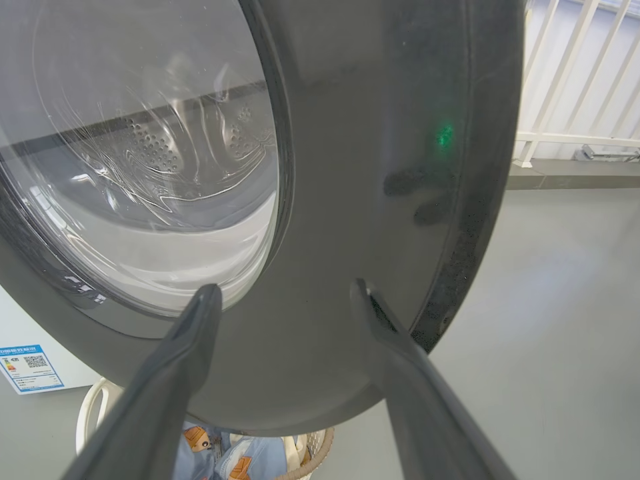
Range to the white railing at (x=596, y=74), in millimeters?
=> ~1473 millimeters.
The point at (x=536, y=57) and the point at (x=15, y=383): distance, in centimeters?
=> ~191.4 centimeters.
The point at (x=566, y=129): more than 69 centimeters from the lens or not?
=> Yes.
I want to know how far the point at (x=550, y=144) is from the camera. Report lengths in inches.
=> ~65.7 inches.
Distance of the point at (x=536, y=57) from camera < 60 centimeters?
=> No.
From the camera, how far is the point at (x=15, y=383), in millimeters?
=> ~451 millimeters.
